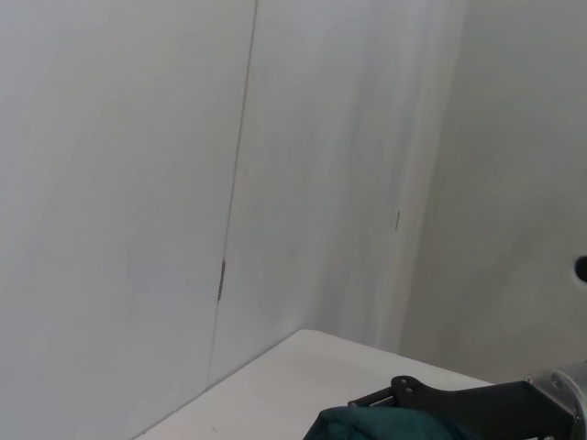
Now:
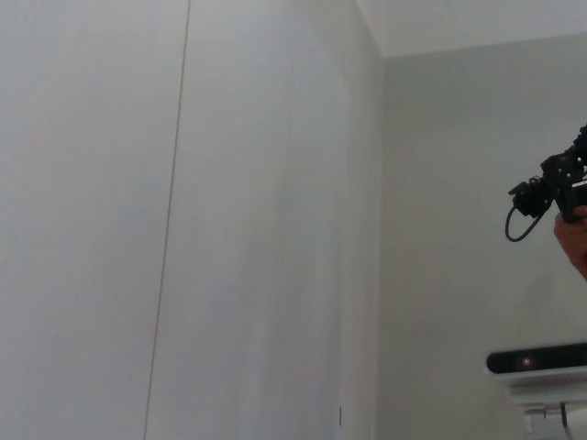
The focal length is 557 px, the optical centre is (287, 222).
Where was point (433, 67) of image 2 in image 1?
out of view
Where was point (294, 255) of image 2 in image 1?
[384, 41]
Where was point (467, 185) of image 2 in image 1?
out of view
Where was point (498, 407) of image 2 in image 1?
[557, 222]
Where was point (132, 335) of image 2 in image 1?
[214, 137]
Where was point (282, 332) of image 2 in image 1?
[359, 134]
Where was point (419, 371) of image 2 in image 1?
[479, 178]
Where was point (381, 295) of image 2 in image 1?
[452, 93]
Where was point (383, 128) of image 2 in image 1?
out of view
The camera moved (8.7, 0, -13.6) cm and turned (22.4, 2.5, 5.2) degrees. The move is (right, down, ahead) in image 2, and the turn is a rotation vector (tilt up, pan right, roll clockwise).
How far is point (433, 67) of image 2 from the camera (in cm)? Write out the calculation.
In image 1: out of view, so can't triangulate
Depth ~ 183.2 cm
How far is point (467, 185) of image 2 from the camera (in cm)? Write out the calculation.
In image 1: out of view, so can't triangulate
Depth ~ 169.2 cm
